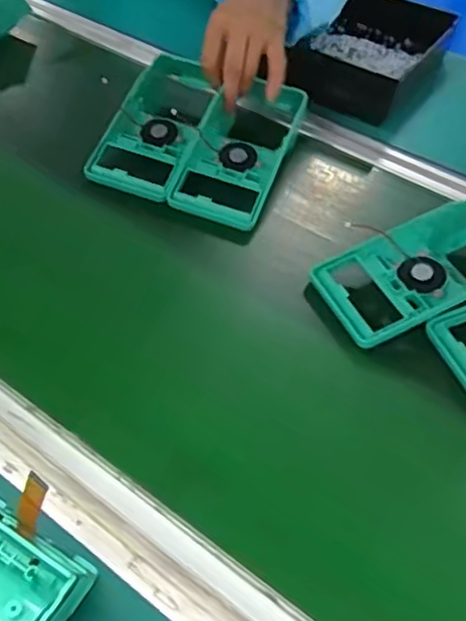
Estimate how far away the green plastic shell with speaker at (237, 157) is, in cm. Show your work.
Edges: (285, 85), (223, 226)
Actual size ≈ 14.0 cm
Size in the image = √((285 - 223)² + (226 - 85)²) = 154 px
Focal length ≈ 630 px
Distance = focal length · actual size / size in the image = 630 · 14.0 / 154 = 57.3 cm
